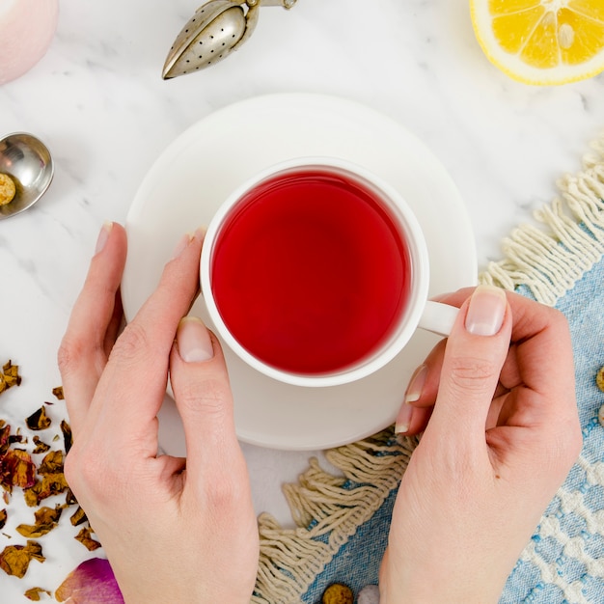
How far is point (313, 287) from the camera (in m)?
0.552
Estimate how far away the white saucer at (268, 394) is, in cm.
57.0
